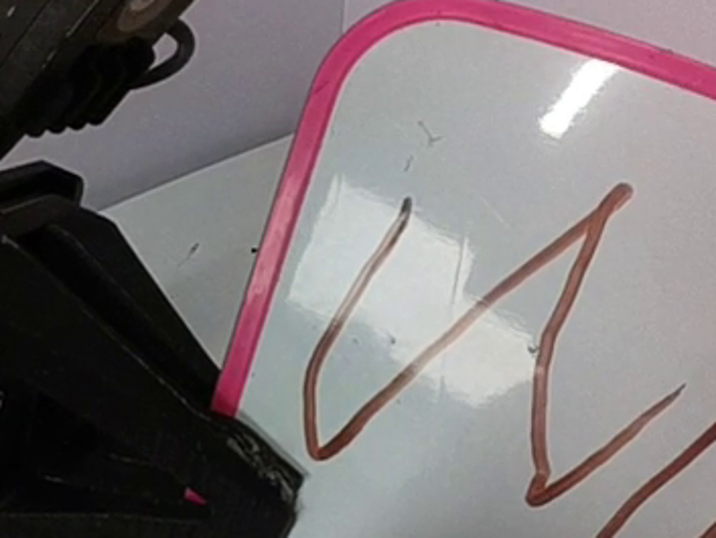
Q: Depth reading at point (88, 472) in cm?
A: 13.9
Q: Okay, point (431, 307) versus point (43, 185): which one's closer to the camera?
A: point (431, 307)
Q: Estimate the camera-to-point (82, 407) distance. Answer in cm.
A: 12.1
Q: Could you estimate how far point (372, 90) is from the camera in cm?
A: 12.9
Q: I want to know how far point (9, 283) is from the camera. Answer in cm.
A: 11.9
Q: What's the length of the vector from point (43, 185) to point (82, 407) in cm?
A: 7.5
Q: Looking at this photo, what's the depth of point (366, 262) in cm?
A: 12.9
